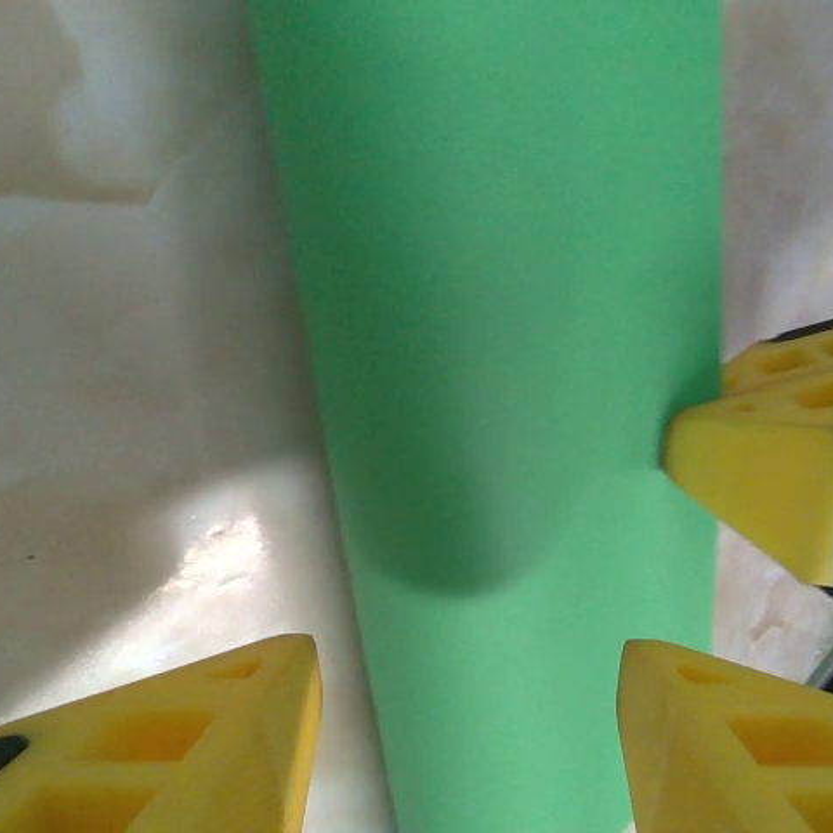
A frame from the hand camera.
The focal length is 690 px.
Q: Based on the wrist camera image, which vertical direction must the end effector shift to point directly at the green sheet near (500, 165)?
Up

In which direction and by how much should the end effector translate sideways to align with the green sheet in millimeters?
Right: 4 mm

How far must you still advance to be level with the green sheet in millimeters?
31 mm

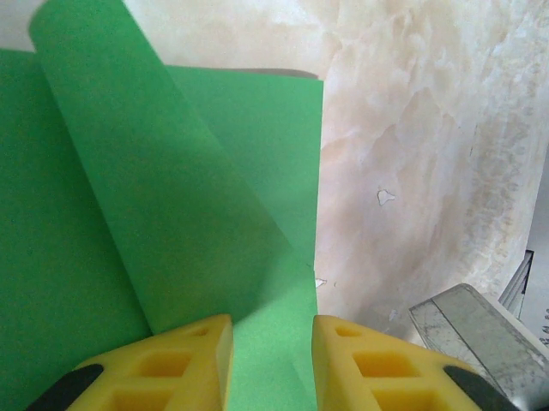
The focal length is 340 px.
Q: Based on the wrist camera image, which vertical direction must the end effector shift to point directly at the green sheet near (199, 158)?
Up

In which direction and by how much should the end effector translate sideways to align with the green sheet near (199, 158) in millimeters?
Left: 16 mm

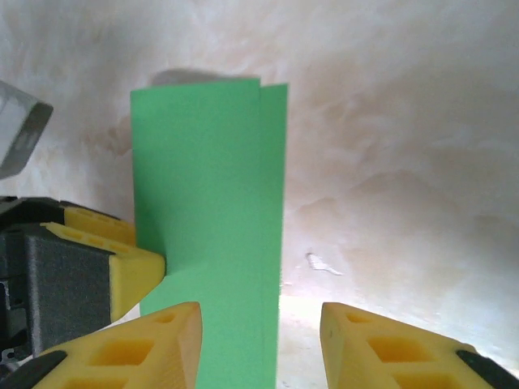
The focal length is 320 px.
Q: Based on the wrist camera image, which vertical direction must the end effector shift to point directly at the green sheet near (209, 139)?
Up

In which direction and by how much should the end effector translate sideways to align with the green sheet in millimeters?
Left: 27 mm

